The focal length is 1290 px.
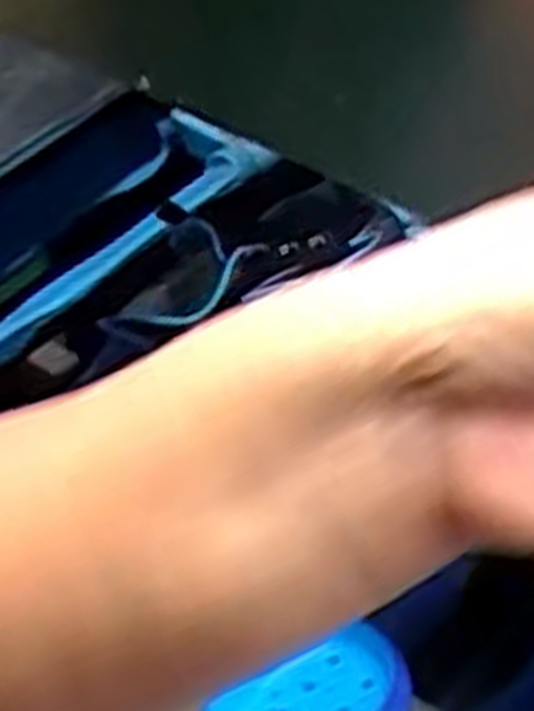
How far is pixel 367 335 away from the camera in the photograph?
254mm

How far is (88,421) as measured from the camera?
295 millimetres

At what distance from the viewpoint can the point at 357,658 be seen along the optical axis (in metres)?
0.64

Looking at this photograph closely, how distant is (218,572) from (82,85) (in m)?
0.86

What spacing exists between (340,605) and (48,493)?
0.07 meters

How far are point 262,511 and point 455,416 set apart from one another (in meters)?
0.04

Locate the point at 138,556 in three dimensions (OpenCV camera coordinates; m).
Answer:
(-0.027, 0.042, 0.272)

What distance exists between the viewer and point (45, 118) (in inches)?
43.03

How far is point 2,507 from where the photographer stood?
0.30 m

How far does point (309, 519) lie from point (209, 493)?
2.2 centimetres

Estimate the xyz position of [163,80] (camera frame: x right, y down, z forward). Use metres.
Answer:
(-0.035, -0.093, 0.464)

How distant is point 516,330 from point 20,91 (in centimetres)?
92.1

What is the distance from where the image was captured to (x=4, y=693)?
0.29 metres

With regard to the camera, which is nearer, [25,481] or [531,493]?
[531,493]

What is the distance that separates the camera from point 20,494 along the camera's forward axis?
0.983 ft

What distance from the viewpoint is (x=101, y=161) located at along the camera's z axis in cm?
113.0

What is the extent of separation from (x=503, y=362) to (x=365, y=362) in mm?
28

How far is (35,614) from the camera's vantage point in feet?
0.94

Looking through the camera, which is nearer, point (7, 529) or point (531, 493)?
point (531, 493)

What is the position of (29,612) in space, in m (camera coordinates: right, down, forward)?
(-0.053, 0.057, 0.288)
